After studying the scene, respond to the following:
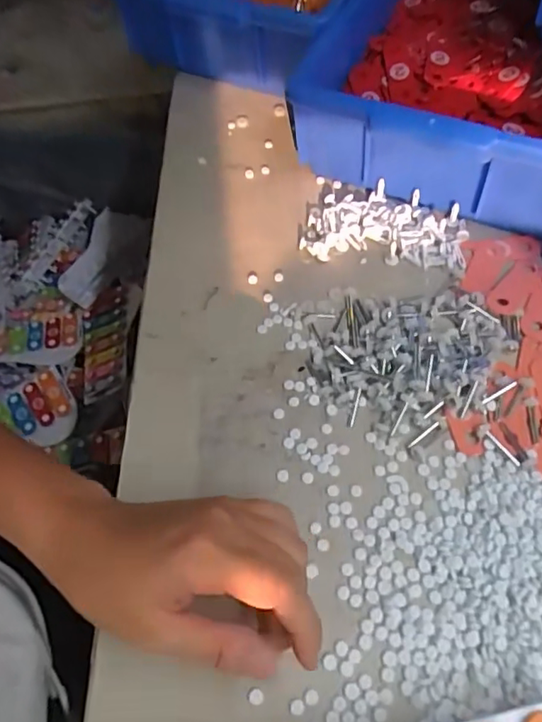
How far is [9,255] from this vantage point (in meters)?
1.11

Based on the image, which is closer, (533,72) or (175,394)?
(175,394)

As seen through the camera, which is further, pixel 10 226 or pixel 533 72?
pixel 10 226

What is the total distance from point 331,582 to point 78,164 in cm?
91.6

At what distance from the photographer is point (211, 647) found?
281mm

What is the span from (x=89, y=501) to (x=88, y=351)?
636mm

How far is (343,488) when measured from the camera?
0.37 m

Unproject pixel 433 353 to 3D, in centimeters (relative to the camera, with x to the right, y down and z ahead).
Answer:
(11.4, -0.6, 39.4)

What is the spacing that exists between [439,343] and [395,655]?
0.640 ft

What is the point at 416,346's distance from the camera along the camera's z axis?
1.310 feet

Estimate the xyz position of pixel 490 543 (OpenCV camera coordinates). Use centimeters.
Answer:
(13.0, 10.7, 33.9)

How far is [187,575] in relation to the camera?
27.3 cm

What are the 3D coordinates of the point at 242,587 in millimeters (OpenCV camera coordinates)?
(-12, 103, 268)

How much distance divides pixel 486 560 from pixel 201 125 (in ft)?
1.48

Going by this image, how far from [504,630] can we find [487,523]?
5.7 centimetres

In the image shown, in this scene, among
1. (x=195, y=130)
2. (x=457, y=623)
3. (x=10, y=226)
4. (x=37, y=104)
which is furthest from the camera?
(x=10, y=226)

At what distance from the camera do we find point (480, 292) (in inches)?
16.59

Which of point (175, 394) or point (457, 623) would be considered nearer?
point (457, 623)

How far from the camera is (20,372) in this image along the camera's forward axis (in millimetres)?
937

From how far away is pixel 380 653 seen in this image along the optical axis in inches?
12.80

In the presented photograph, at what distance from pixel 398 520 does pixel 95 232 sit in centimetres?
83.7

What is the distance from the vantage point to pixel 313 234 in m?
0.47

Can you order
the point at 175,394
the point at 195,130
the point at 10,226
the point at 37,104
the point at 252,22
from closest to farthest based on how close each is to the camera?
1. the point at 175,394
2. the point at 252,22
3. the point at 195,130
4. the point at 37,104
5. the point at 10,226
